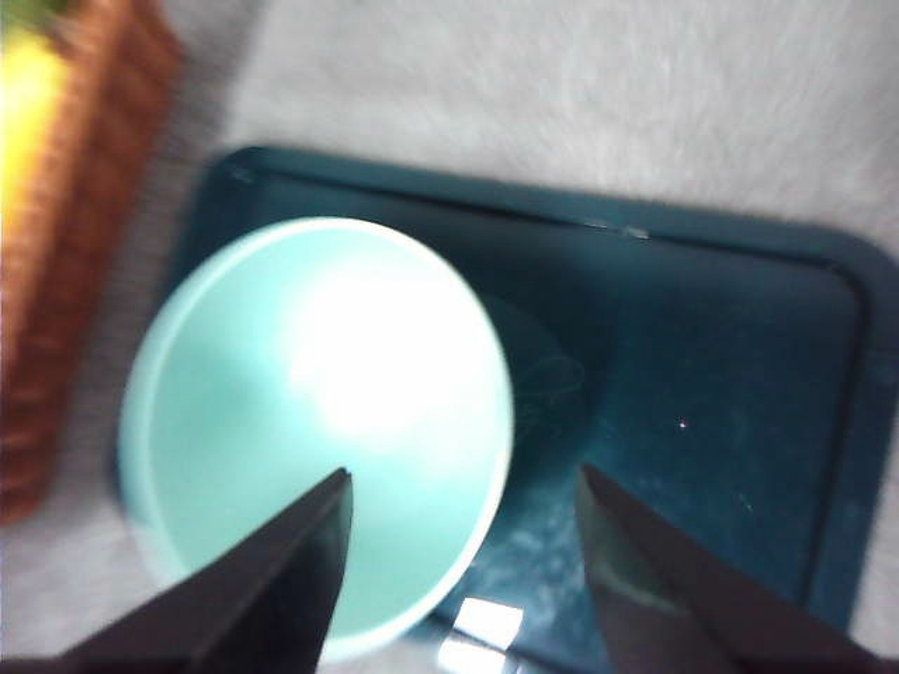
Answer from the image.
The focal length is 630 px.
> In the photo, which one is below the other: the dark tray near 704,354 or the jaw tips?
The jaw tips appear below the dark tray near 704,354 in the photo.
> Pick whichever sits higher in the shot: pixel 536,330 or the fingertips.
Pixel 536,330 is higher in the shot.
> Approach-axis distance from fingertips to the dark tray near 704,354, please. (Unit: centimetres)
8.2 cm along the approach axis.
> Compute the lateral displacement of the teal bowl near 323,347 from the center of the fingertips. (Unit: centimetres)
For the teal bowl near 323,347: 5.1 cm left.
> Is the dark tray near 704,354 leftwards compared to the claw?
Nope
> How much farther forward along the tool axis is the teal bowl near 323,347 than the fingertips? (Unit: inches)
Close to 4.4 in.
